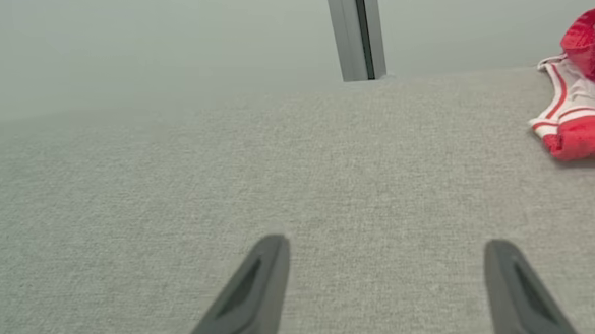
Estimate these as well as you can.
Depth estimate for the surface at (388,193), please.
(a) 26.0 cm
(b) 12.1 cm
(a)
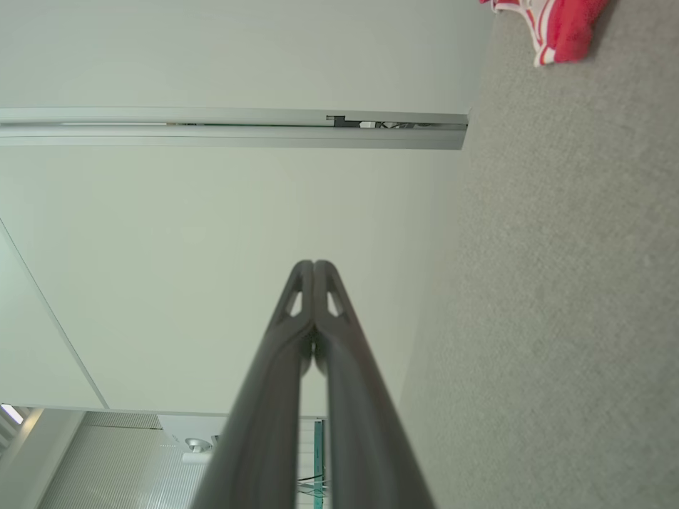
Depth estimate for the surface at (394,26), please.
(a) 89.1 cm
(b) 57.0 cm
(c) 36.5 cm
(b)
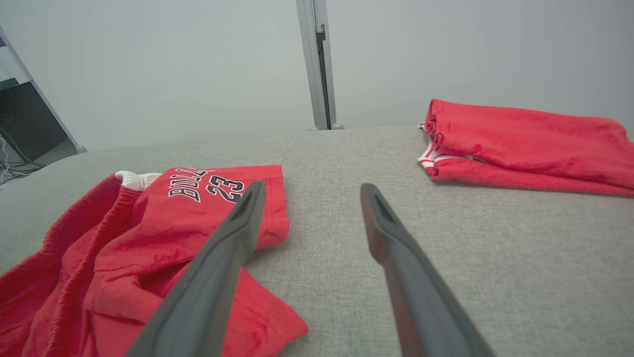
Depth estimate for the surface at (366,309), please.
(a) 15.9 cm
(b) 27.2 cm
(a)
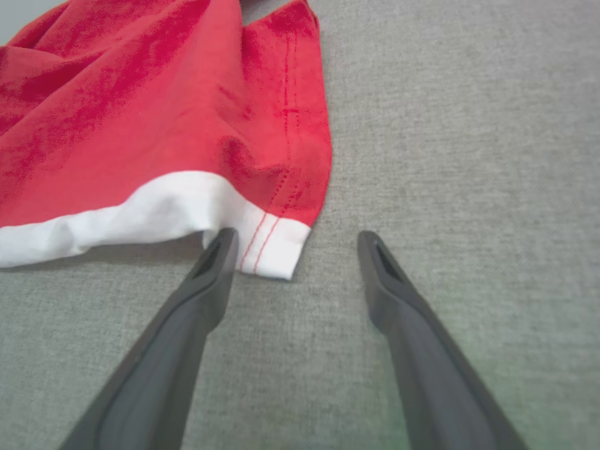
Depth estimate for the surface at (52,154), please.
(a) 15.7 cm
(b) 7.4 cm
(a)
